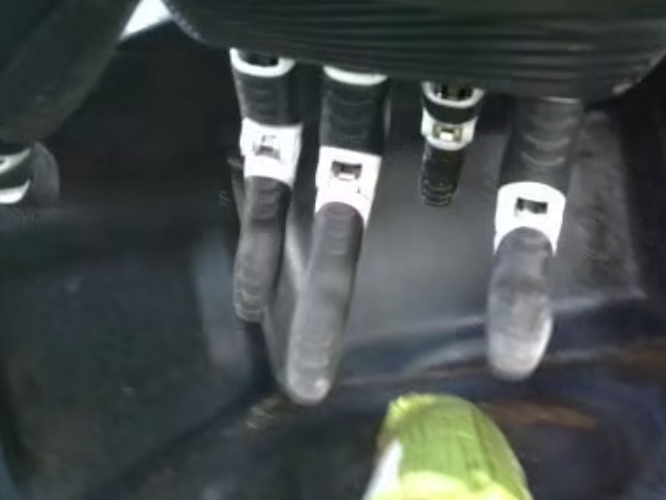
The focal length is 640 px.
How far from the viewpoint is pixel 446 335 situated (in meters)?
0.468

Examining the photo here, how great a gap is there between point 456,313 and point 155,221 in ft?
0.731

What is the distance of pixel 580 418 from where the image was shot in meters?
0.313

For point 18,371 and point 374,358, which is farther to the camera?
point 374,358

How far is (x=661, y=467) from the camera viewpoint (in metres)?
0.230

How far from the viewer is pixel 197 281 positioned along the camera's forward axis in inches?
17.34

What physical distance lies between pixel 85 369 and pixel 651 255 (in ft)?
1.188

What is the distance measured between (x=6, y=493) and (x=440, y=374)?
0.304m

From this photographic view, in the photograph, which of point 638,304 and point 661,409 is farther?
point 638,304

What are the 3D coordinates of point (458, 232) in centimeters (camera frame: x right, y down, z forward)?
(9.0, -1.2, 45.8)

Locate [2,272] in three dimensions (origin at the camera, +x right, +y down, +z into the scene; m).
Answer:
(-0.159, 0.013, 0.286)

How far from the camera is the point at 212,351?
1.458ft

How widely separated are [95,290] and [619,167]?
13.49 inches

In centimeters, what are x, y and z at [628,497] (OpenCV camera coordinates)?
(11.0, 9.6, 21.7)

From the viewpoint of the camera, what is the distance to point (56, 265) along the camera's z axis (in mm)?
324

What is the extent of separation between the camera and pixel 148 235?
0.397m

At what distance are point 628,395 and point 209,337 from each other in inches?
10.84

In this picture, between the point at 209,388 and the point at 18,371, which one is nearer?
the point at 18,371

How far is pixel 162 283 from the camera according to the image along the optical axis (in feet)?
1.344

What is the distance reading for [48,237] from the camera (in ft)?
1.038

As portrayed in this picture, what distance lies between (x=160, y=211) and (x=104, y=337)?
9.3 centimetres
